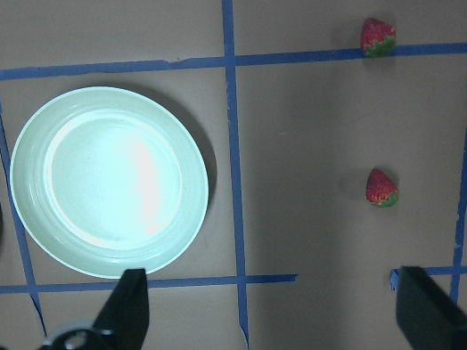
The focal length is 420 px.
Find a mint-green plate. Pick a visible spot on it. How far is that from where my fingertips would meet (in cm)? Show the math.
Where the fingertips would meet: at (271, 280), depth ≈ 15.9 cm
Mint-green plate: at (110, 183), depth ≈ 43.4 cm
Forward = object depth - fingertip depth = 43.4 - 15.9 = 27.5 cm
Right of the fingertips ≈ -14.7 cm
Down from the fingertips ≈ -3.5 cm
Straight-line distance = sqrt(forward^2 + right^2 + down^2) = sqrt(27.5^2 + (-14.7)^2 + (-3.5)^2) = 31.4 cm
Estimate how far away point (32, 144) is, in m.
0.412
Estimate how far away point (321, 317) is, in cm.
48.1
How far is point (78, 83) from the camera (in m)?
0.411
